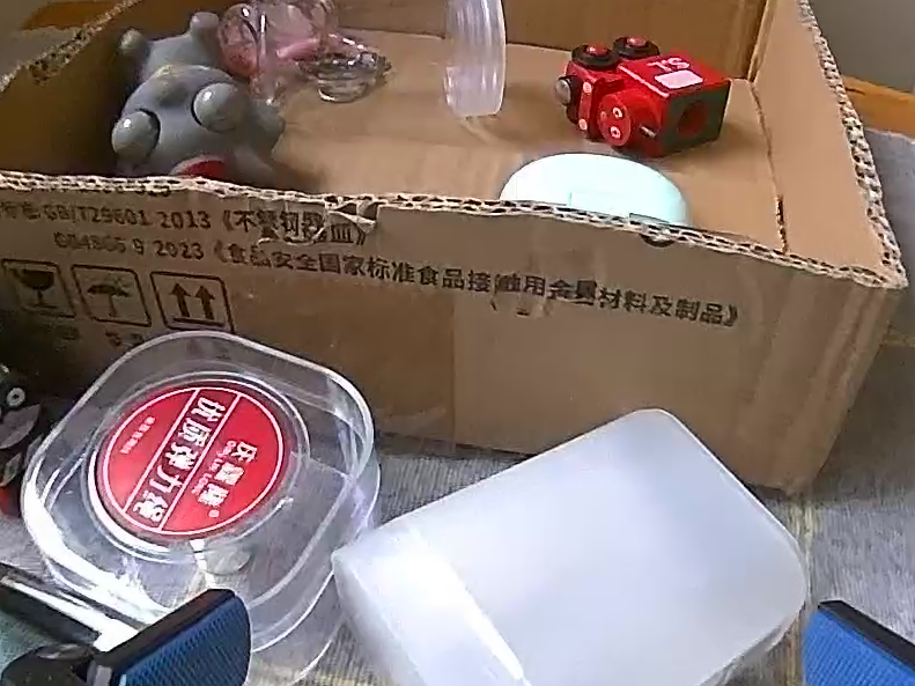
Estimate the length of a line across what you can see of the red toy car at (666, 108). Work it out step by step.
True span ≈ 6.6 cm
Edge pixels: (563, 70), (722, 129)
Apparent span = √((722 − 563)² + (129 − 70)²) = 170 px
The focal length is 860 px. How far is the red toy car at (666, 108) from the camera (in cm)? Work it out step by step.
Depth = focal length × true span / apparent span = 860 × 6.6 / 170 = 33.4 cm
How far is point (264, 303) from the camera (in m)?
0.199
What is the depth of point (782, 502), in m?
0.232
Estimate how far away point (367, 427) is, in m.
0.189
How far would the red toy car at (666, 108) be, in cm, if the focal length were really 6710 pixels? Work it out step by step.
Depth = focal length × true span / apparent span = 6710 × 6.6 / 170 = 260.5 cm
